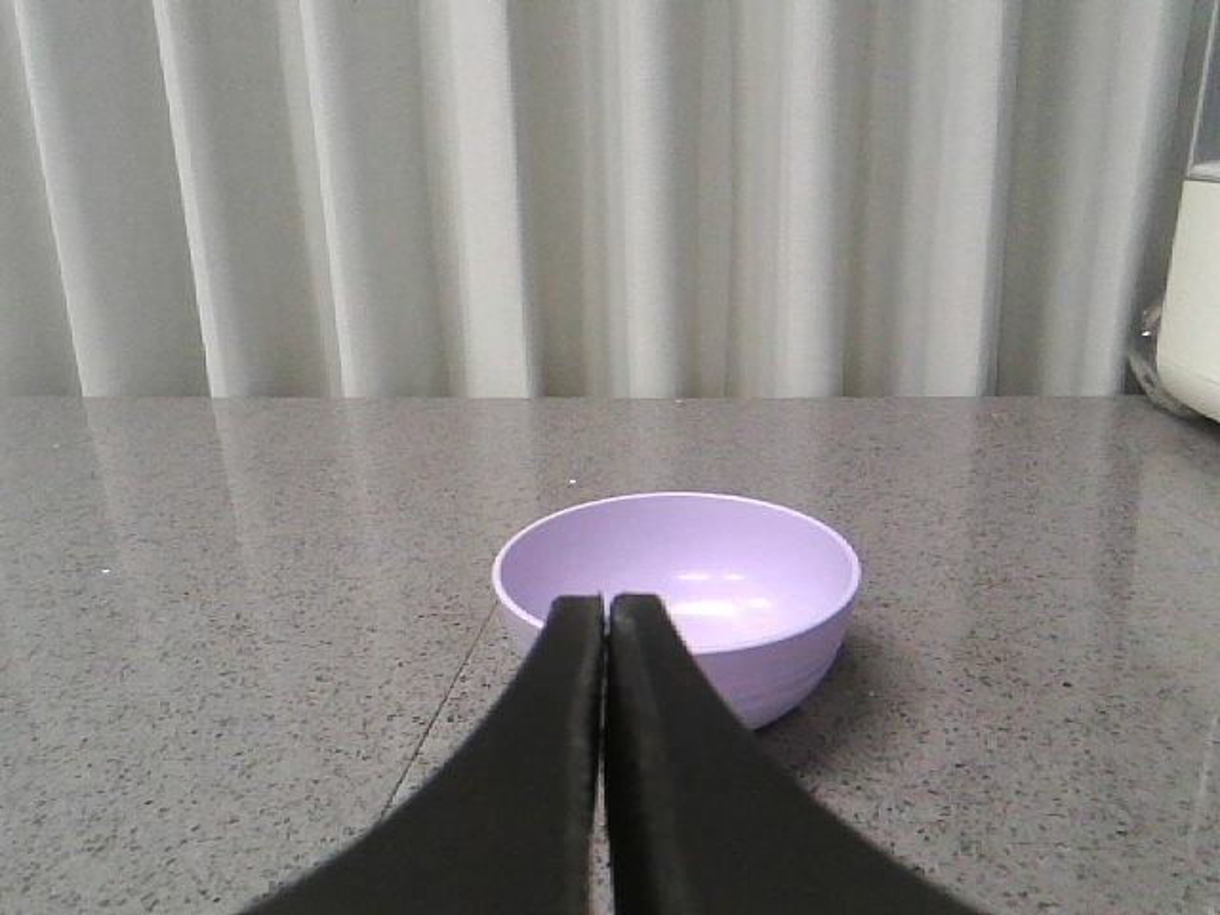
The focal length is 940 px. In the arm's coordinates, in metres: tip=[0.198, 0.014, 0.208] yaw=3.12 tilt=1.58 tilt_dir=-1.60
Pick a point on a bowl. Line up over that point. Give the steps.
Bowl: pixel (755, 582)
Going straight down, the gripper lands: below the picture
Error right in the picture ~ 0.058 m
Error up in the picture ~ 0.240 m
Picture right, in the arm's axes = (cos(yaw), sin(yaw)) = (cos(3.12), sin(3.12)) = (-1.000, 0.022)
Picture up, in the arm's axes = (-sin(yaw), cos(yaw)) = (-0.022, -1.000)
Move = error right * picture right + error up * picture up = 0.058 * (-1.000, 0.022) + 0.240 * (-0.022, -1.000) = (-0.063, -0.239) m
Goal = tip + move = (0.198, 0.014) + (-0.063, -0.239) = (0.135, -0.225) m
Length of the move = sqrt((-0.063)**2 + (-0.239)**2) = 0.247 m
Lined up before moving (within 0.02 m)? 0.247 >= 0.02, so no
